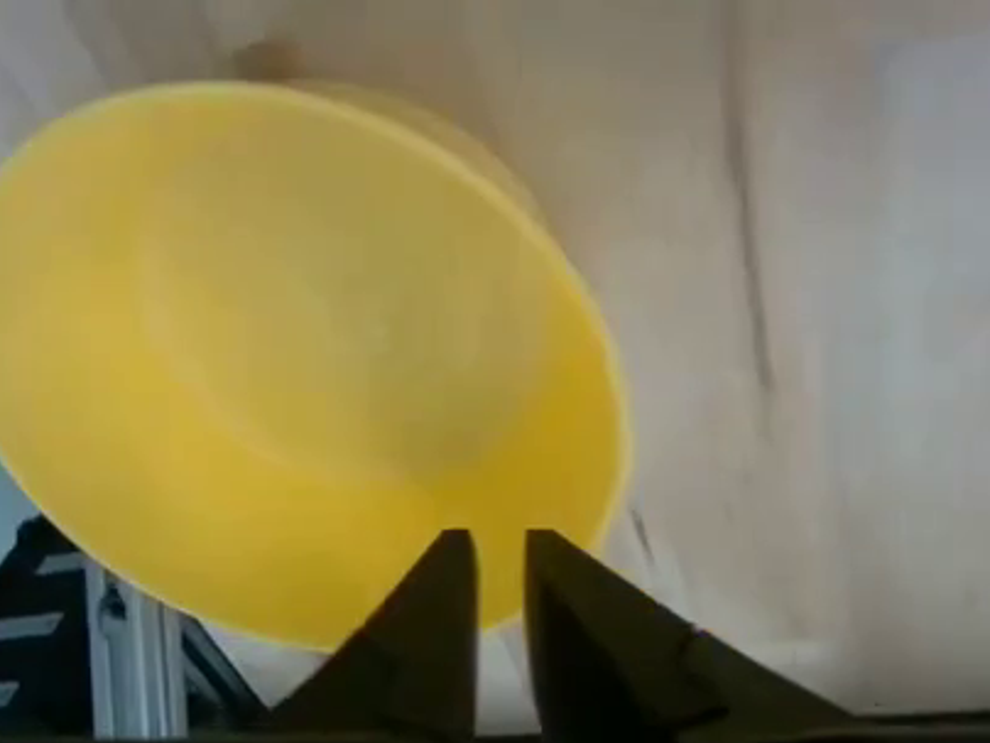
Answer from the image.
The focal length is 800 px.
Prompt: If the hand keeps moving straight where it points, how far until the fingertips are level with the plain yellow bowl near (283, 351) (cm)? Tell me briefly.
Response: Estimated 7.3 centimeters.

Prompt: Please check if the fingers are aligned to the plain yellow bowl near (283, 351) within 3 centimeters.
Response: no

